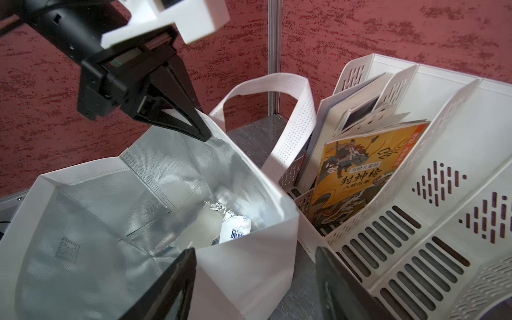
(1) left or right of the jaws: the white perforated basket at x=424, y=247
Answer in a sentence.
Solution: With the gripper as reference, the white perforated basket sits to the right.
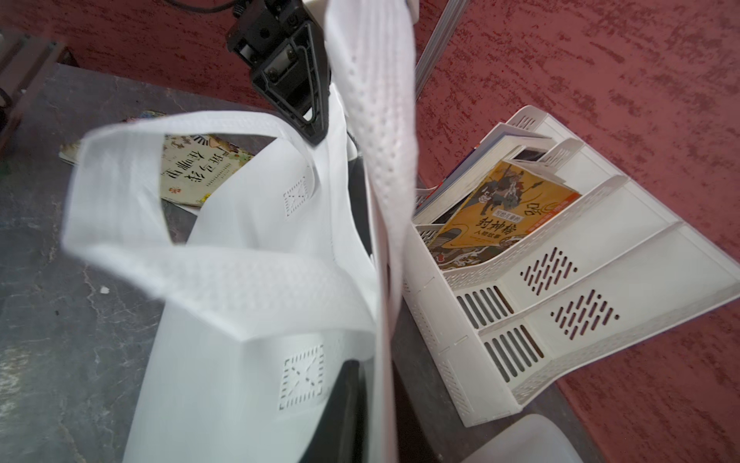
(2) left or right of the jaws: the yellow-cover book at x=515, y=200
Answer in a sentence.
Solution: With the gripper as reference, the yellow-cover book at x=515, y=200 sits to the right.
